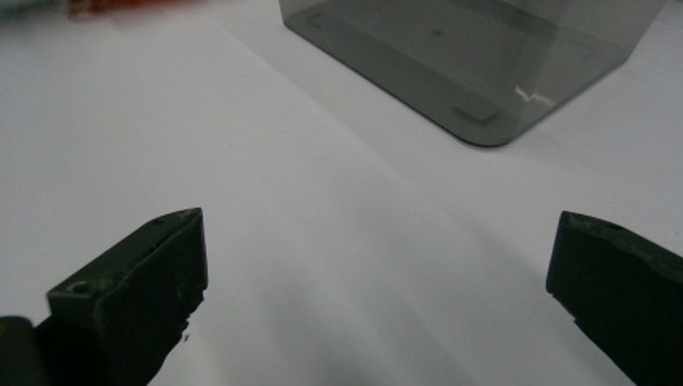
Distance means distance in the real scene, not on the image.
Query: What's the as-the-crow-flies distance from the point at (x=150, y=327) to the point at (x=403, y=256)? A rough figure will do.
Result: 111 mm
Query: Estimate the true distance between the point at (x=303, y=316) and the point at (x=414, y=262). A rough figure will do.
Result: 52 mm
Query: How far into the scene is the point at (x=150, y=327), counting from the camera? A rough figure will do.
Result: 64 mm
Query: Estimate depth: the point at (x=303, y=316). A rough figure will do.
Result: 141 mm
